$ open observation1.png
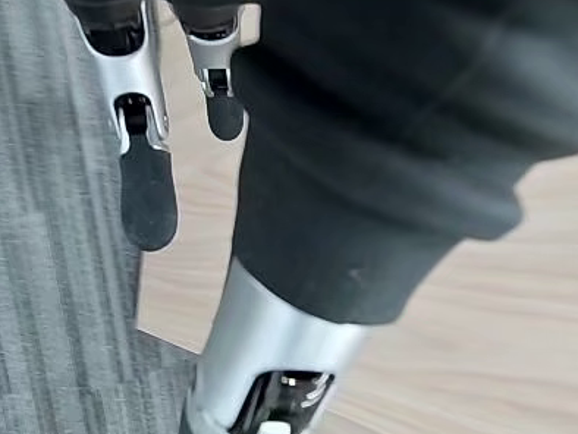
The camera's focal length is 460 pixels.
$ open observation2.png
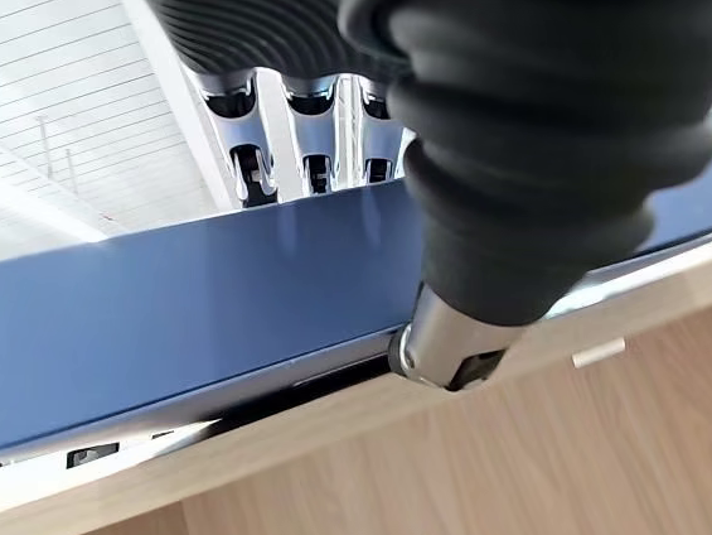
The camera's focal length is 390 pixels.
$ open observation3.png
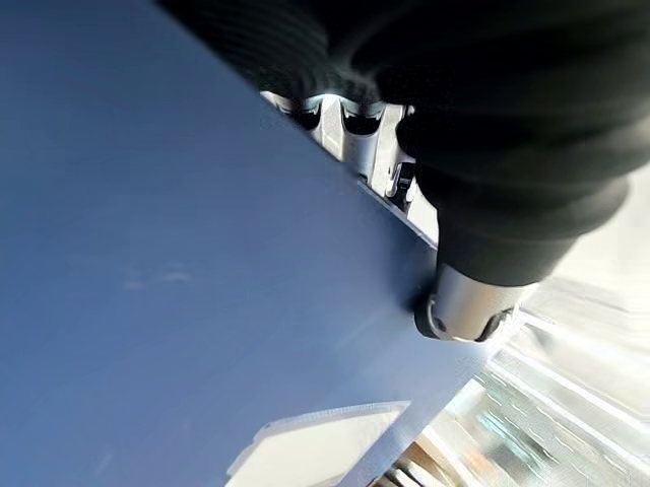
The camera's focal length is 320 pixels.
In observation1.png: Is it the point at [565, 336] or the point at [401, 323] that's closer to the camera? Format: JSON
{"estimate": "point at [565, 336]"}

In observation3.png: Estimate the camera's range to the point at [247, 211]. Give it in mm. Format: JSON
{"estimate_mm": 65}

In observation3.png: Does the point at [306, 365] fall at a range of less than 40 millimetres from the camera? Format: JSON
{"estimate": false}

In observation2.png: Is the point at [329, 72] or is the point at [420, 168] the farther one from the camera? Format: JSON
{"estimate": "point at [329, 72]"}

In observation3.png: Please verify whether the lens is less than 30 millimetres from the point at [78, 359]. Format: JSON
{"estimate": false}

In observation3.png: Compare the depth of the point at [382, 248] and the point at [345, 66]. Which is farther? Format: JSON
{"estimate": "point at [382, 248]"}

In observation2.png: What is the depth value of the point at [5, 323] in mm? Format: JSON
{"estimate_mm": 101}

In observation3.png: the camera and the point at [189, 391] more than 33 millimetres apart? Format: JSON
{"estimate": true}

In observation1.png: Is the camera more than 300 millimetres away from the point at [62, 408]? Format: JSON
{"estimate": true}

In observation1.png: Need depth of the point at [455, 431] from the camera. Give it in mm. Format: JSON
{"estimate_mm": 385}

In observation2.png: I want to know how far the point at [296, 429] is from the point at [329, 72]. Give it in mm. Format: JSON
{"estimate_mm": 121}

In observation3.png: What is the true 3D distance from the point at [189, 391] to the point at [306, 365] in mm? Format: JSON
{"estimate_mm": 35}

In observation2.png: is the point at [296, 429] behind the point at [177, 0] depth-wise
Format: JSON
{"estimate": true}

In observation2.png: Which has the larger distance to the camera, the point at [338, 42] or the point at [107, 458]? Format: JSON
{"estimate": "point at [107, 458]"}

